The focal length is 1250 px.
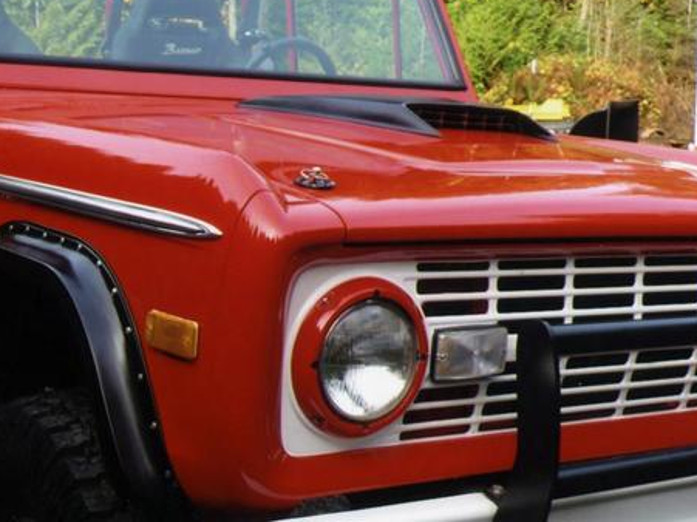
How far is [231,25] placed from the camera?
3.68 m

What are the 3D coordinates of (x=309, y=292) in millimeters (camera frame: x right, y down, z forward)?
(-63, 52, 2015)

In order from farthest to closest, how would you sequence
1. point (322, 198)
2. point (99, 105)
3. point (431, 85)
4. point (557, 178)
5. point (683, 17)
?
1. point (683, 17)
2. point (431, 85)
3. point (99, 105)
4. point (557, 178)
5. point (322, 198)

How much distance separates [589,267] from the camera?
2297 millimetres

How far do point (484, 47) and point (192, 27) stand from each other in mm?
23489

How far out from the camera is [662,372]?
95.6 inches

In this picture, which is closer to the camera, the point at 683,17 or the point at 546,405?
the point at 546,405

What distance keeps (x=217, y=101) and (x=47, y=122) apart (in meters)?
0.82

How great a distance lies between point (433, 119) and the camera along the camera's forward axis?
3048 millimetres

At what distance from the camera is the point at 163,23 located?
3569mm

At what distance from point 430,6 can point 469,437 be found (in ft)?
7.19

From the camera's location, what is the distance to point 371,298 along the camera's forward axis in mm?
2057

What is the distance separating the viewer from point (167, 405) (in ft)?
6.92

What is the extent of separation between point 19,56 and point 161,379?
154 cm

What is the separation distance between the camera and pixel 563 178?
2445 mm

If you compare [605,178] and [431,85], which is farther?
[431,85]

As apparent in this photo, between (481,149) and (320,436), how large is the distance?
891 mm

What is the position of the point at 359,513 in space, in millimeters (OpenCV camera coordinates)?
(18, 405, 1982)

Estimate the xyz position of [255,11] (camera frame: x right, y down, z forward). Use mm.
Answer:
(-277, -738, 3746)

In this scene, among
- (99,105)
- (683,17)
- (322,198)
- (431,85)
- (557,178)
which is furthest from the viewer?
(683,17)

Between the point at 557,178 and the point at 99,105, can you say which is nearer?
the point at 557,178

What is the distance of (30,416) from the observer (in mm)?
2425

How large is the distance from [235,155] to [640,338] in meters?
0.77
